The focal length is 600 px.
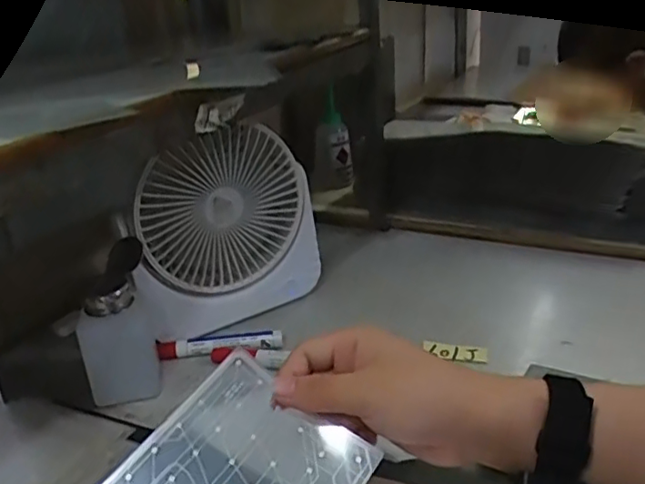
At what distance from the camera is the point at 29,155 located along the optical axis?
0.313 m

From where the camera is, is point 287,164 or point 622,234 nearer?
point 287,164

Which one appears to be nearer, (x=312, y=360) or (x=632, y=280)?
(x=312, y=360)

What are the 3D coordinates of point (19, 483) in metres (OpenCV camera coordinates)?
(-0.197, 0.157, 0.393)

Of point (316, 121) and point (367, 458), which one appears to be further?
point (316, 121)

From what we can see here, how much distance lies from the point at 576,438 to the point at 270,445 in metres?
0.173

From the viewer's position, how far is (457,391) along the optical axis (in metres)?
0.339

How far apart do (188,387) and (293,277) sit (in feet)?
0.535

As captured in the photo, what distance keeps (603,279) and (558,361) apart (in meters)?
0.147

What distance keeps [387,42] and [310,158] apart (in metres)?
0.457

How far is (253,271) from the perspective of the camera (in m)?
0.606

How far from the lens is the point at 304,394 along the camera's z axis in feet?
1.181

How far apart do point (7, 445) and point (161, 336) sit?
0.174 metres

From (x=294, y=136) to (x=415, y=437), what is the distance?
732 mm

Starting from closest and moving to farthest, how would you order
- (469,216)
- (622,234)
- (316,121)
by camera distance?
(622,234) < (469,216) < (316,121)

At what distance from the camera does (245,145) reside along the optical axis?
1.808 ft

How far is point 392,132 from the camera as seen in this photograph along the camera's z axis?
1.166m

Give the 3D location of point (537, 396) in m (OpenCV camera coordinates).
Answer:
(0.123, 0.088, 0.347)

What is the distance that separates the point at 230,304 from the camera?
60.1cm

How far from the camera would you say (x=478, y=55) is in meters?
1.638

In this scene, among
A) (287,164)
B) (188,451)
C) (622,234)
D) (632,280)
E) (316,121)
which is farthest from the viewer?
(316,121)

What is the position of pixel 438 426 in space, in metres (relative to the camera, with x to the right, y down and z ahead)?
(0.066, 0.106, 0.348)

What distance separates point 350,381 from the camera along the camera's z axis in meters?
0.359
